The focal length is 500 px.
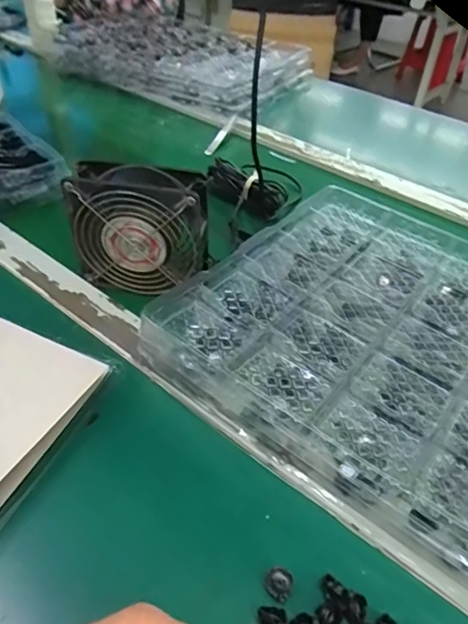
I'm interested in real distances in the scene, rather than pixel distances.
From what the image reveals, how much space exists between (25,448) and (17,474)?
0.73 inches

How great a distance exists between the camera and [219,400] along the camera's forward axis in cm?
38.1

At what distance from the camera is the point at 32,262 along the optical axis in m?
0.51

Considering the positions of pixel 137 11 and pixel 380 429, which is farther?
pixel 137 11

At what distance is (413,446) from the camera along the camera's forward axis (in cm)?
33.0

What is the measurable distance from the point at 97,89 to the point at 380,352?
97.8cm

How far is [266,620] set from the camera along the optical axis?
0.27 meters

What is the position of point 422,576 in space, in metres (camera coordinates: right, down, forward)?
(0.115, 0.161, 0.299)

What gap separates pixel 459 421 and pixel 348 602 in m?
0.15

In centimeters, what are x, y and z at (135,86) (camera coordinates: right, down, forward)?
(-18.5, -42.7, 94.4)

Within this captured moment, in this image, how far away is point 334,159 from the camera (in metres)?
0.75

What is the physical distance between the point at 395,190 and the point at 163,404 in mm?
478

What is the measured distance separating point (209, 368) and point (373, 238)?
25.6 cm

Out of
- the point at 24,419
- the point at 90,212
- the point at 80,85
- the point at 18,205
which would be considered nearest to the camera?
the point at 24,419

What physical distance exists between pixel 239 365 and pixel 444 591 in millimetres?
191

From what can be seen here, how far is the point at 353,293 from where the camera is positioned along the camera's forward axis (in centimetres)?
45.5

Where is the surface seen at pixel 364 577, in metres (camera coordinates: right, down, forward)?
(0.079, 0.161, 0.297)

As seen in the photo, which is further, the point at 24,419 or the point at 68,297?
the point at 68,297

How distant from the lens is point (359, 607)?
28.2 centimetres

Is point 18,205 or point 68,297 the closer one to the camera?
point 68,297

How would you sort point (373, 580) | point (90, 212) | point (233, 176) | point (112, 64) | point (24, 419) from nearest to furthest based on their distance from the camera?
point (373, 580) → point (24, 419) → point (90, 212) → point (233, 176) → point (112, 64)

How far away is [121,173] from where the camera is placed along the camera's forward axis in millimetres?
456

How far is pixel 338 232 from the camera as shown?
52.1 centimetres
